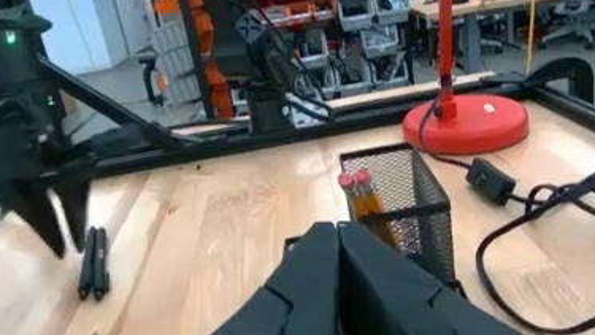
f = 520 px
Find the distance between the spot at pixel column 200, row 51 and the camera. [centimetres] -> That's 239.3 centimetres.
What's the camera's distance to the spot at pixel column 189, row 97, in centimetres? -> 268.1 centimetres, roughly.
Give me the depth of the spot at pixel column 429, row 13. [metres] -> Approximately 2.117 metres.
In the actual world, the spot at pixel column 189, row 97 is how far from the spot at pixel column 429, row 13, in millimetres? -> Around 1272 millimetres.
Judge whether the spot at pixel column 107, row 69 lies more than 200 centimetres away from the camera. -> Yes
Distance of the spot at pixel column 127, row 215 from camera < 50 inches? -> Yes
